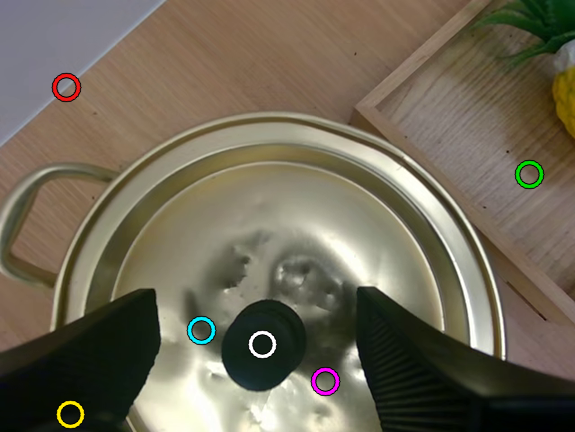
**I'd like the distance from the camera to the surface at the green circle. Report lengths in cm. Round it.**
I'd say 20 cm.

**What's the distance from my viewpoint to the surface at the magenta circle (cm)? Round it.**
13 cm from the camera.

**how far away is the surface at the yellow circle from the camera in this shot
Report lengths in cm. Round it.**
I'd estimate 7 cm.

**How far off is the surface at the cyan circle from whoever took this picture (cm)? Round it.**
The depth is 13 cm.

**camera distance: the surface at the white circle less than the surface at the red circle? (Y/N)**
Y

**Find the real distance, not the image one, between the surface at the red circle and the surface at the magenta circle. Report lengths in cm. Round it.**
My estimate is 24 cm.

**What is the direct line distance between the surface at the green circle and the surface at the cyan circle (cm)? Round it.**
Close to 19 cm.

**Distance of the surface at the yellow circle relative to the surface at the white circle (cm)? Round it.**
Just about 5 cm.

